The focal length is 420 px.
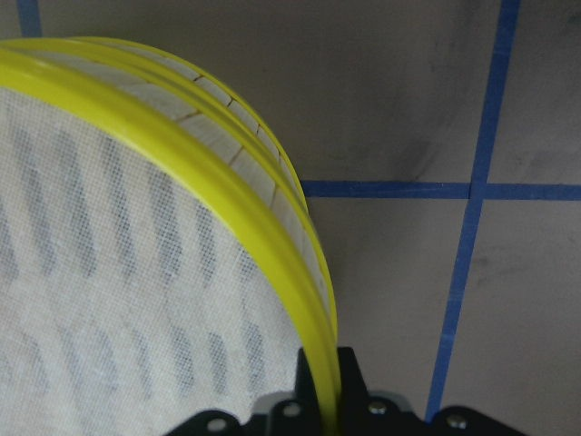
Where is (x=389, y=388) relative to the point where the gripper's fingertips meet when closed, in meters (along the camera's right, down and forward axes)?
(0.056, 0.063, 0.138)

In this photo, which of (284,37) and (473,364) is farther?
(473,364)

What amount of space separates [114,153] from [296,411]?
9.7 cm

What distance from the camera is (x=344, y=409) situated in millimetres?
117

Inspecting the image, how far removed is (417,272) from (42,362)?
205 mm

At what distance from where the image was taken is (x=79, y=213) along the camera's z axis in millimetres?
146

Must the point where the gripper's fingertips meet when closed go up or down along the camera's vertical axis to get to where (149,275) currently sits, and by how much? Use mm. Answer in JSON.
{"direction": "up", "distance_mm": 38}

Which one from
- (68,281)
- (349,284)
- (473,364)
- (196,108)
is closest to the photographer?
(196,108)

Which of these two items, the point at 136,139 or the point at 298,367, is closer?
the point at 136,139

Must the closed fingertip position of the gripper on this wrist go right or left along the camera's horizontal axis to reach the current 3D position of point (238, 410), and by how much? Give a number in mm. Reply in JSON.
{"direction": "left", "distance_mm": 35}

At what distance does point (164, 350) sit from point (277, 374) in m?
0.05

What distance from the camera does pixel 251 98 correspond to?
22.3 cm

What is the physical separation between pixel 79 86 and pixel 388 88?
167mm

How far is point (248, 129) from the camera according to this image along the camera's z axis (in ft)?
0.56

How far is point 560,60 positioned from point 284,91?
14.9 centimetres

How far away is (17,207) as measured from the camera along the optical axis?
5.70 inches

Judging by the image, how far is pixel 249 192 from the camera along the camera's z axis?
0.11 meters

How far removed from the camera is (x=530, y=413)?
0.31 meters

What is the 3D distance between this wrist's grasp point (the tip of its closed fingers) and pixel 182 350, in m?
0.06

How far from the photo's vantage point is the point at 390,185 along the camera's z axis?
244mm

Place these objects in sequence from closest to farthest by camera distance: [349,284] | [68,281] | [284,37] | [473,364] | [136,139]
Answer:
1. [136,139]
2. [68,281]
3. [284,37]
4. [349,284]
5. [473,364]

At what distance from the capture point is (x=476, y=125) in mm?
234

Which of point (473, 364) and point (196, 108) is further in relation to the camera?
point (473, 364)

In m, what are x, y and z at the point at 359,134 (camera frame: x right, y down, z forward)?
(0.035, -0.045, 0.232)

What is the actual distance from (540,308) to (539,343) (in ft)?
0.10

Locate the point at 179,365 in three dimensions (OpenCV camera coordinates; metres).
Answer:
(-0.047, 0.061, 0.170)

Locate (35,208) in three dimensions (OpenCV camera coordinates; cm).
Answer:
(-9.0, -0.2, 14.5)
